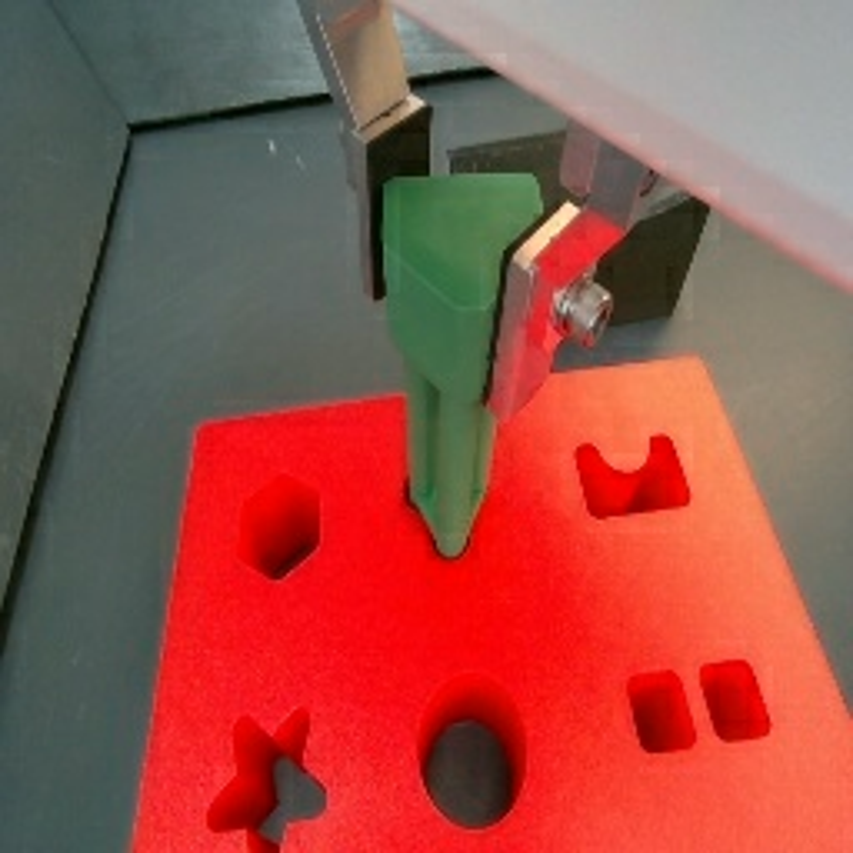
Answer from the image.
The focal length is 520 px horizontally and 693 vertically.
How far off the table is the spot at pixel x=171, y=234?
It's 0 mm up.

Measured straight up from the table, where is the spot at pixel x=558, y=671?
It's 50 mm up.

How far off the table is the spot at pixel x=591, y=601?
It's 50 mm up.

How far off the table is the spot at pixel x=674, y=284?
It's 16 mm up.

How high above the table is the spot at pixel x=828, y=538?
Its height is 0 mm.

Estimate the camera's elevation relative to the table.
It's 232 mm up.

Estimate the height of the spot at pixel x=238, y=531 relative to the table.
Its height is 50 mm.

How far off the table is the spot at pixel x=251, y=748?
Its height is 39 mm.

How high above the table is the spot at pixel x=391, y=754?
Its height is 50 mm.

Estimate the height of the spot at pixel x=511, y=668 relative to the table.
It's 50 mm up.

